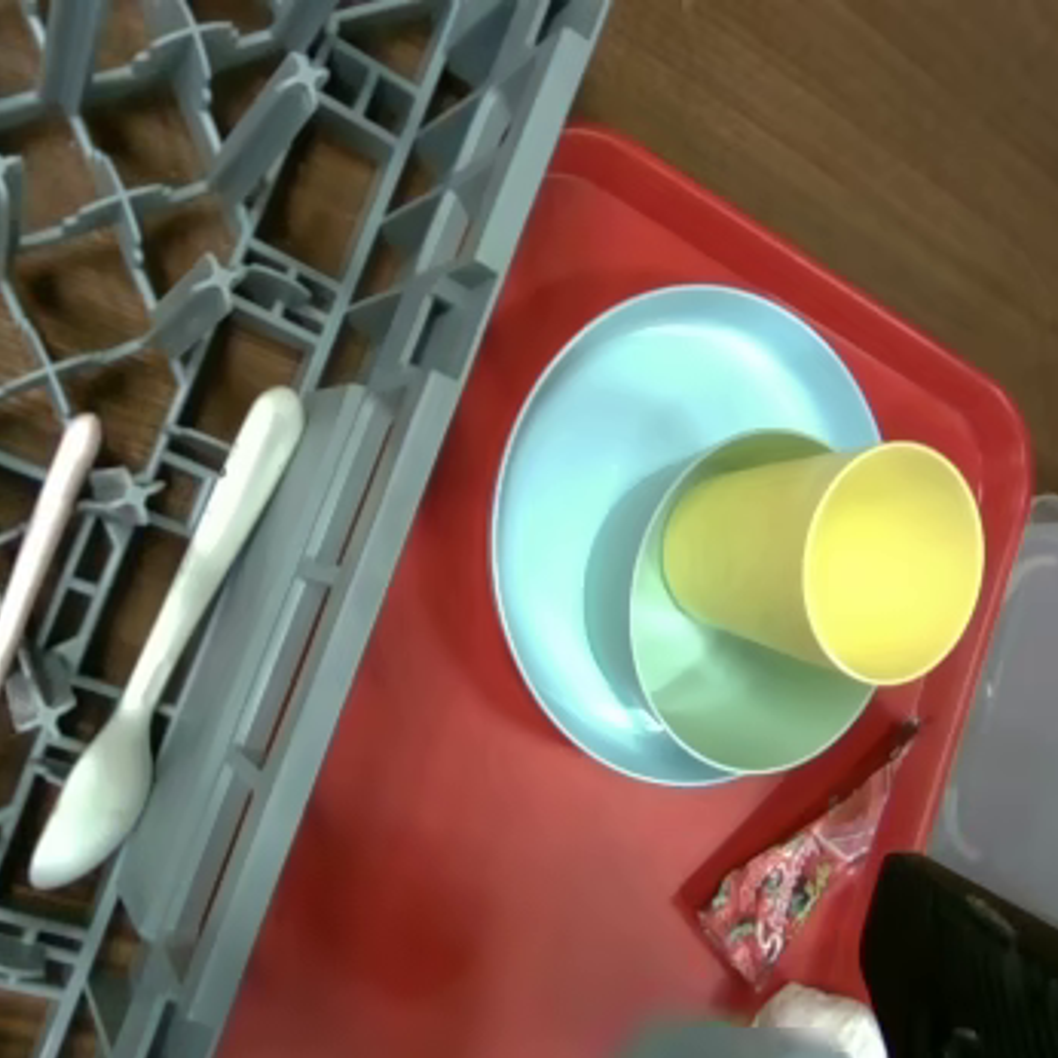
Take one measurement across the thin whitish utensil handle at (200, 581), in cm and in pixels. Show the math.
True span ≈ 10.2 cm
Endpoints: (139, 713), (289, 391)
Span in the image = sqrt((289 - 139)^2 + (713 - 391)^2) = 355 px
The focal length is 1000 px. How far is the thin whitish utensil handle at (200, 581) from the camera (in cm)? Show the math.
Depth = focal length * true span / span in the image = 1000 * 10.2 / 355 = 28.7 cm
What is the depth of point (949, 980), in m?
0.08
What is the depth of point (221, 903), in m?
0.23
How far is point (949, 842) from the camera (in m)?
0.44
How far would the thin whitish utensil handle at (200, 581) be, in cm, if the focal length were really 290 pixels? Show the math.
Depth = focal length * true span / span in the image = 290 * 10.2 / 355 = 8.3 cm
